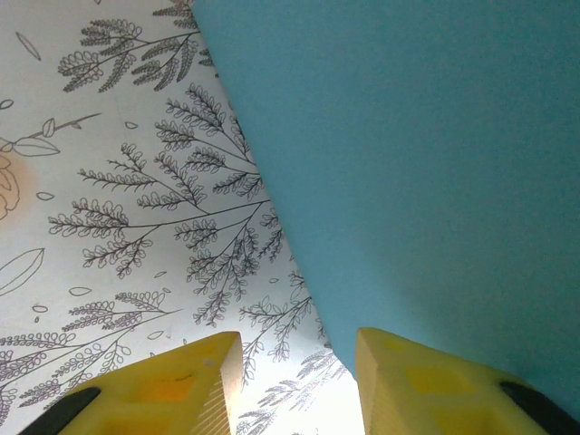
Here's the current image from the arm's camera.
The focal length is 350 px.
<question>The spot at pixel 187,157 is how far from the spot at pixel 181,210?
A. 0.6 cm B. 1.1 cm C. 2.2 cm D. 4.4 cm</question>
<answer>C</answer>
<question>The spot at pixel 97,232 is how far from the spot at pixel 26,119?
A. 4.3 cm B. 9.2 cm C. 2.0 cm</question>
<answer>A</answer>
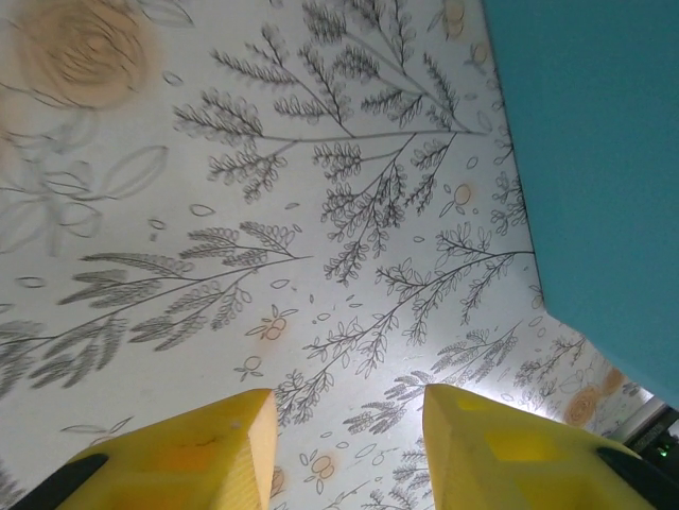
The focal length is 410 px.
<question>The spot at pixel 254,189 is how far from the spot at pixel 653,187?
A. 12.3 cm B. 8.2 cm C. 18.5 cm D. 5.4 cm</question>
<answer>A</answer>
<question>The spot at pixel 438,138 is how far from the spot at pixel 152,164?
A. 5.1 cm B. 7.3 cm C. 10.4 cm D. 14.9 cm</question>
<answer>C</answer>
